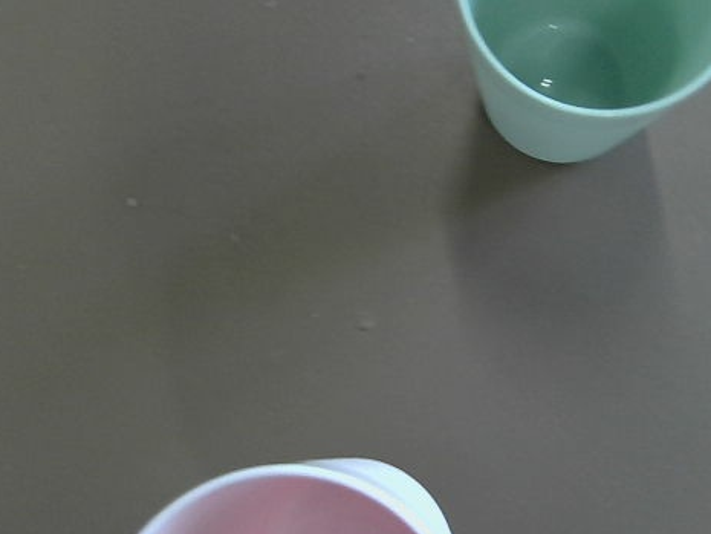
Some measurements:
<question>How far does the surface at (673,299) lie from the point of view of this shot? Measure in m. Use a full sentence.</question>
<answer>Along the camera's viewing axis, the surface at (673,299) is 0.244 m out.</answer>
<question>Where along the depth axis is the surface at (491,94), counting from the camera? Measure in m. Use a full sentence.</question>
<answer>The surface at (491,94) has a depth from the camera of 0.217 m.</answer>
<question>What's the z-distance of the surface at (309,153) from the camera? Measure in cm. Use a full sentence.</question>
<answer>The range from the camera to the surface at (309,153) is 27.1 cm.</answer>
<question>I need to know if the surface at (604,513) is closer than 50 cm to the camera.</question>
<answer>yes</answer>
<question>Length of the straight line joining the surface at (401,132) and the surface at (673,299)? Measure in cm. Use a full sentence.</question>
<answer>Measured in 3D, the distance from the surface at (401,132) to the surface at (673,299) is 11.6 cm.</answer>
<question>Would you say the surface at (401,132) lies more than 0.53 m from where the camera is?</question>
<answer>no</answer>
